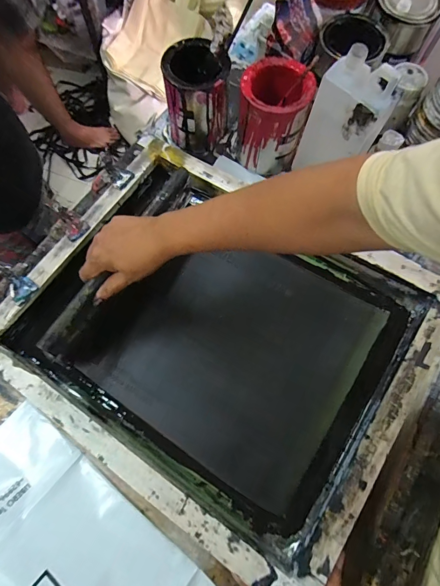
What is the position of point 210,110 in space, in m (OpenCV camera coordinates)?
(-0.015, -0.306, 0.581)

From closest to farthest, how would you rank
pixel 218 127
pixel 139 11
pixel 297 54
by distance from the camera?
1. pixel 297 54
2. pixel 218 127
3. pixel 139 11

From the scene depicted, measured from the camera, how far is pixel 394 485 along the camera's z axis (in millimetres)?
499

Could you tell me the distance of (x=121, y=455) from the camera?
0.436 m

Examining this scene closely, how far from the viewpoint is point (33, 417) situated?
51.3 cm

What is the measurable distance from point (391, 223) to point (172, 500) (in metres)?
0.387

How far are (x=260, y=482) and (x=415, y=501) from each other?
229 mm

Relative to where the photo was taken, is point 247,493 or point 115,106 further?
point 115,106

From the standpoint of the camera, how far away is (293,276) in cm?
55.0

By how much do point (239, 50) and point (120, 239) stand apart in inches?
22.83

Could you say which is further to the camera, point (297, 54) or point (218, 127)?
point (218, 127)

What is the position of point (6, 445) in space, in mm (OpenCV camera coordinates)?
(-309, 220, 501)

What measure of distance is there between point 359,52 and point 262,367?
0.436 meters

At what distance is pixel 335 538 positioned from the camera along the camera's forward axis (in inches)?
15.37

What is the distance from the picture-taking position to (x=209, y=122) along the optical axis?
0.602 metres

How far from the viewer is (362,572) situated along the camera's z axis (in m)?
0.463

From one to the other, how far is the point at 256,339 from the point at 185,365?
11.6 centimetres

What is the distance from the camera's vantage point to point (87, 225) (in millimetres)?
563

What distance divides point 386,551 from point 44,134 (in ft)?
6.435

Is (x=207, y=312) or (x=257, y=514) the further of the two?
(x=207, y=312)

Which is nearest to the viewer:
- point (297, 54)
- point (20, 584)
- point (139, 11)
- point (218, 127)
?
point (20, 584)

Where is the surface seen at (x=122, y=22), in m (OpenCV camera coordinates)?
(-0.419, -1.167, 1.495)

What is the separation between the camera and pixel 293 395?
1.659ft
